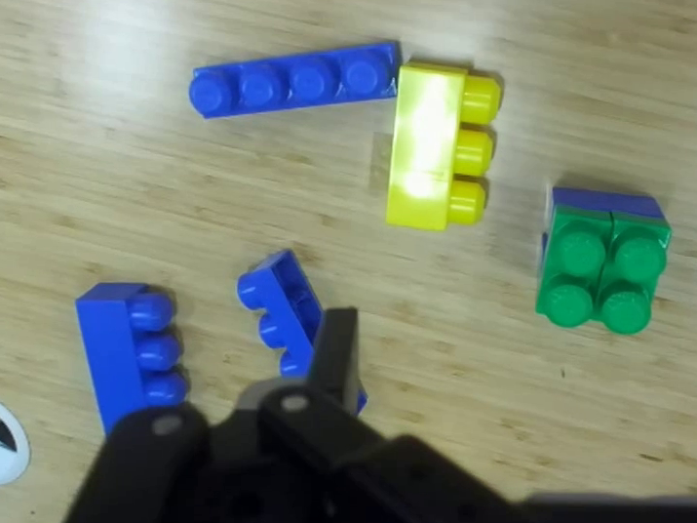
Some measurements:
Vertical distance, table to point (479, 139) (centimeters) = 2
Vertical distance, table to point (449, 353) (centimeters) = 0
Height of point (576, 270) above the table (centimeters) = 8
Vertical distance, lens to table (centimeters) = 45
